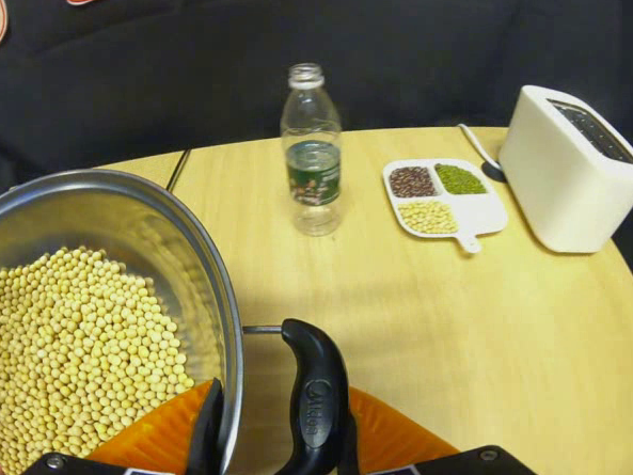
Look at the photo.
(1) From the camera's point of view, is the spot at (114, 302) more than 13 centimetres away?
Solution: yes
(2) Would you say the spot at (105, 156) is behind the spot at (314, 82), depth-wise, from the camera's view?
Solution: yes
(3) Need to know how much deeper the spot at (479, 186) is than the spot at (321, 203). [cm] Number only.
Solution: 7.8
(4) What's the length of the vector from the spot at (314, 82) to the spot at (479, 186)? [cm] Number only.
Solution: 29.6
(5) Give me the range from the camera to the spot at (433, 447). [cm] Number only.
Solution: 8.8
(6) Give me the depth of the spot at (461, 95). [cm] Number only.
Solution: 61.9
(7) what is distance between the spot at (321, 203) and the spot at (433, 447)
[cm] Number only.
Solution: 31.9
